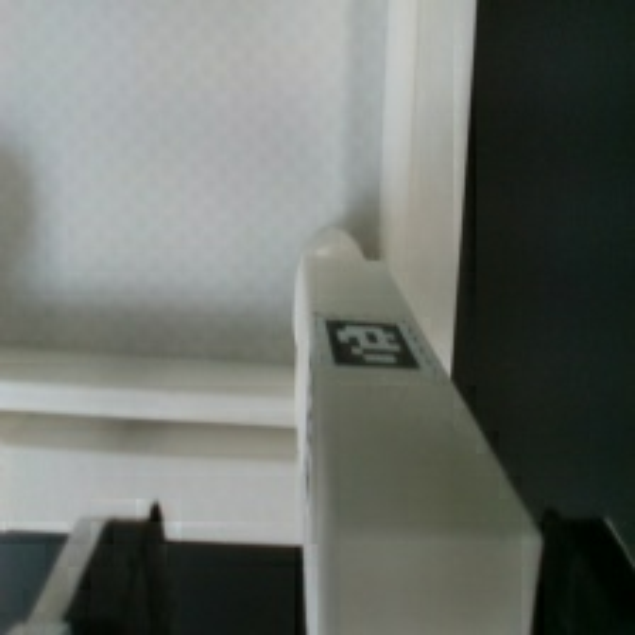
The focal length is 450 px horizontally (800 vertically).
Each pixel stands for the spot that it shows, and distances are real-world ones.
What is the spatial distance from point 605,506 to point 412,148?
0.482 feet

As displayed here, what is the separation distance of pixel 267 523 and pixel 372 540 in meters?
0.116

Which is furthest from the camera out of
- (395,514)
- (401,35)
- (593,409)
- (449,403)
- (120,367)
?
(593,409)

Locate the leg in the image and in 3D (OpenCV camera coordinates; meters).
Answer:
(398, 483), at (0.013, 0.016, 0.075)

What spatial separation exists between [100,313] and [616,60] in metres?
0.229

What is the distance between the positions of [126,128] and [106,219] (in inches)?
0.91

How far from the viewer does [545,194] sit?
0.197 metres

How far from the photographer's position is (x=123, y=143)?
0.605 feet

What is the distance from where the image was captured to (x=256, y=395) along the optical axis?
0.569 feet

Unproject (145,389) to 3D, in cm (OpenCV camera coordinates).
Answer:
(-6.7, 1.7, 17.1)

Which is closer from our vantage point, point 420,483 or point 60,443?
point 420,483

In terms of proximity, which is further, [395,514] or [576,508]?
[576,508]

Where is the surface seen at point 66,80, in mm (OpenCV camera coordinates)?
(-102, -52, 180)

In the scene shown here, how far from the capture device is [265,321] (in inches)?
7.75

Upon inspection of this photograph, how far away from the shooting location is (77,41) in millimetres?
179

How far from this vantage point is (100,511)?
0.568 ft

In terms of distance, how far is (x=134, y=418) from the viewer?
16.9cm

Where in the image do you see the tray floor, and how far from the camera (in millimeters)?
(171,199), 188 millimeters

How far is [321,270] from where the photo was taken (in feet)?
0.501
